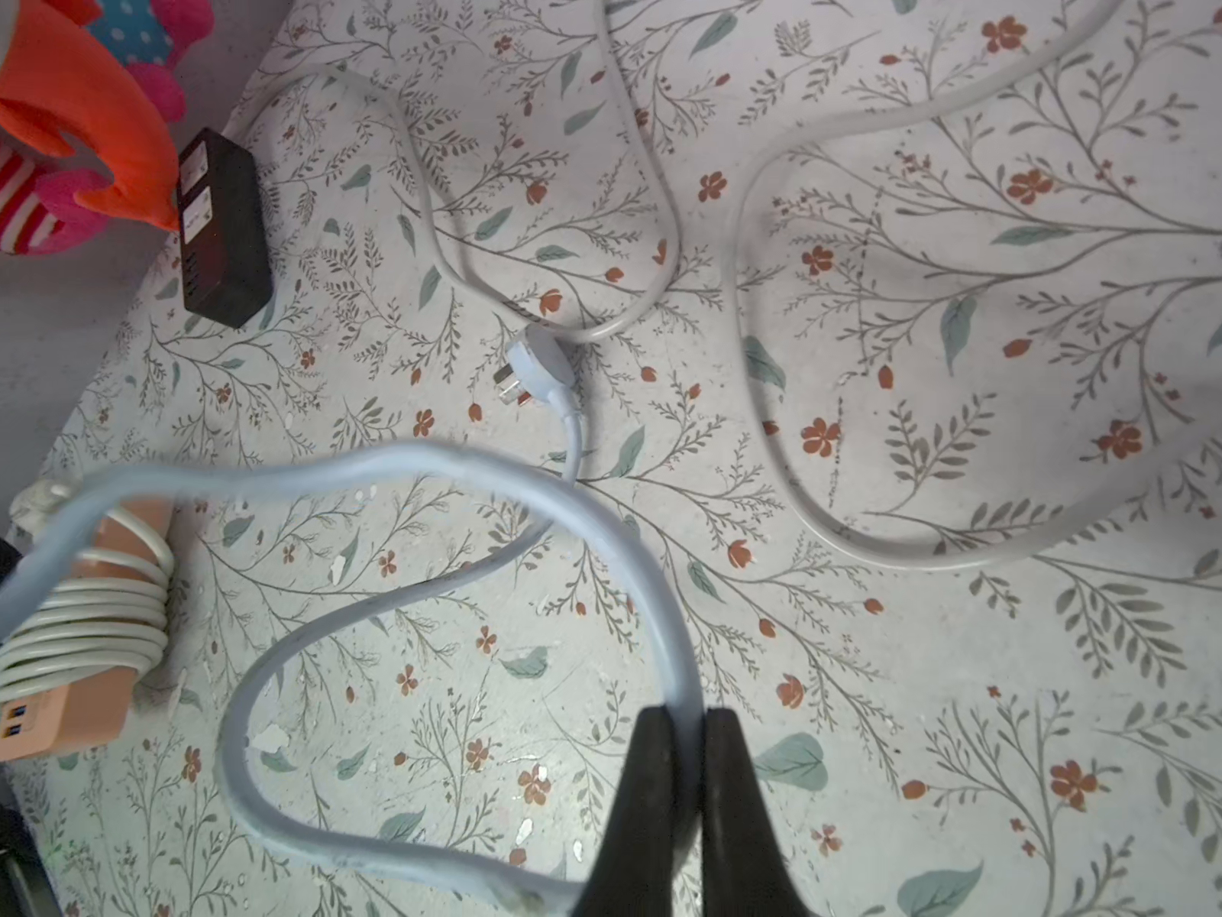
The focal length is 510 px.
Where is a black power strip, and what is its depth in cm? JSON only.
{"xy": [223, 231], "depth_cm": 38.4}
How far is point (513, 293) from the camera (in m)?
0.311
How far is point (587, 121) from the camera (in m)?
0.319
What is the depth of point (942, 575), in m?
0.202
